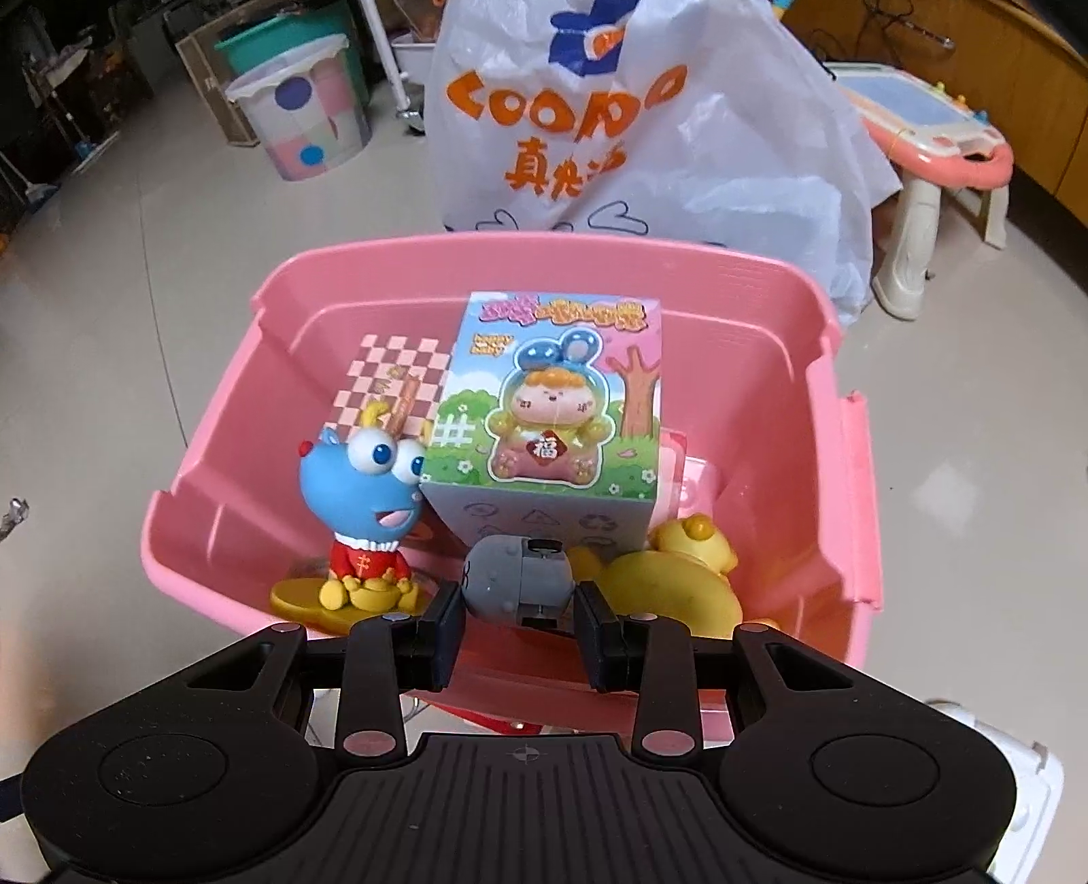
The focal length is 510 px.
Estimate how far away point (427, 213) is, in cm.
49.8
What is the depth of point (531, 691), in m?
0.133
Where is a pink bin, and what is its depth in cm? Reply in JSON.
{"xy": [225, 477], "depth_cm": 20.9}
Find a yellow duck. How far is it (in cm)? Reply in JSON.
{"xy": [681, 579], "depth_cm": 17.9}
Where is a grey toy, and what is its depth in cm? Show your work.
Position in the image: (514, 579)
Edge pixels: (515, 624), (525, 537)
Apparent span = sqrt((525 - 515)**2 + (624 - 537)**2) = 88 px
Physical span ~ 2.4 cm
Distance = focal length * physical span / apparent span = 510 * 2.4 / 88 = 13.9 cm
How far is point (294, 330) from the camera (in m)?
0.253
